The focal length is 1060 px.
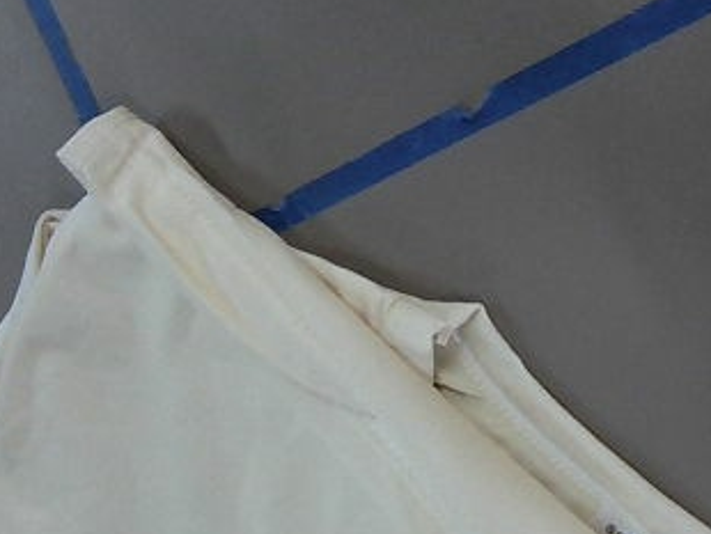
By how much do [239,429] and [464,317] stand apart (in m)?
0.091

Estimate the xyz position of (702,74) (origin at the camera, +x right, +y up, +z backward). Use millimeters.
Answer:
(89, 49, -263)

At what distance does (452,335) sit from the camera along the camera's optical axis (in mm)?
312

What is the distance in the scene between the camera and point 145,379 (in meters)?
0.370

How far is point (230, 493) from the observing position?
0.363 m

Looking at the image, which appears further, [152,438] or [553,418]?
[152,438]

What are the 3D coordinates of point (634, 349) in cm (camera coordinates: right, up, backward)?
(7.6, -2.3, -28.7)

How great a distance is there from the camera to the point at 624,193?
279 millimetres

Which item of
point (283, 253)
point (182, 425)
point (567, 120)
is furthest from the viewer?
point (182, 425)

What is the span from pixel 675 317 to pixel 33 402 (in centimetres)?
23.0

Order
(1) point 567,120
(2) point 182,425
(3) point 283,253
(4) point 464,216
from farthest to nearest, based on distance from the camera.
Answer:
1. (2) point 182,425
2. (3) point 283,253
3. (4) point 464,216
4. (1) point 567,120

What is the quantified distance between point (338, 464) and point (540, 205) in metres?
0.105

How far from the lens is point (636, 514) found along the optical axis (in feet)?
0.958

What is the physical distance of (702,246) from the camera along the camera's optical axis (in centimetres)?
27.2

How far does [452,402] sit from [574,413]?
0.122 feet

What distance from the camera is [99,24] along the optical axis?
1.179ft

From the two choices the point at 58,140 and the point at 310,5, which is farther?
the point at 58,140

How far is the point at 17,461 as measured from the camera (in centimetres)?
40.0

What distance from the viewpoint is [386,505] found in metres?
0.327

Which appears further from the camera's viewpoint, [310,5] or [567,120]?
[310,5]

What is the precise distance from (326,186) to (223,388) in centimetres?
7.8

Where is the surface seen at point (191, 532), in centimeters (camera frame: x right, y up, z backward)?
(-5.5, -9.0, -37.5)

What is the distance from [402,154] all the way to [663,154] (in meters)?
0.077
